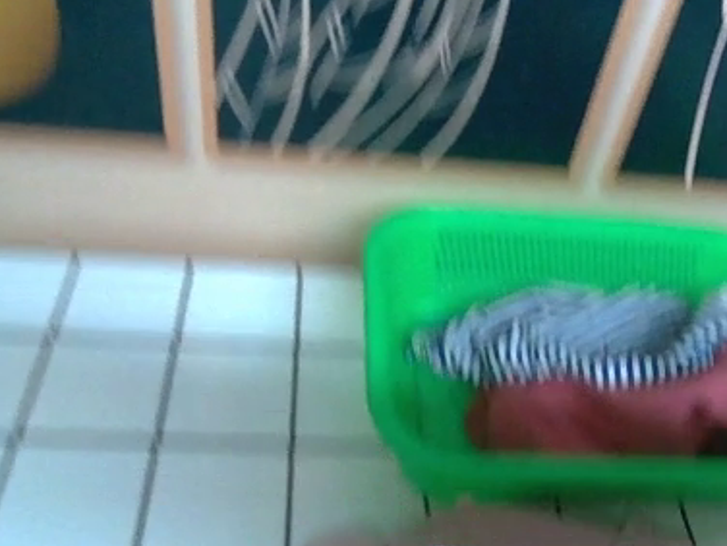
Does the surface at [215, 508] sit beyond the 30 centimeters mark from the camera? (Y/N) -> Y
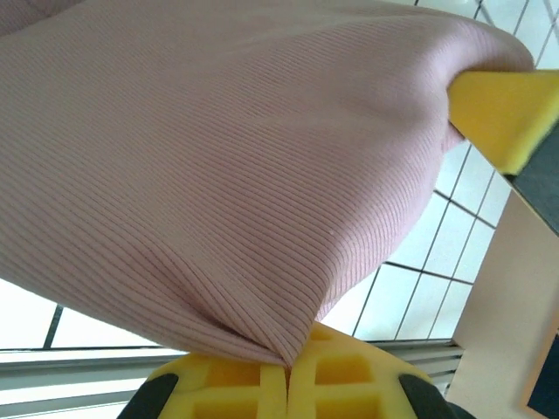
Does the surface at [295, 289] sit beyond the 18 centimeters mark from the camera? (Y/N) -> N
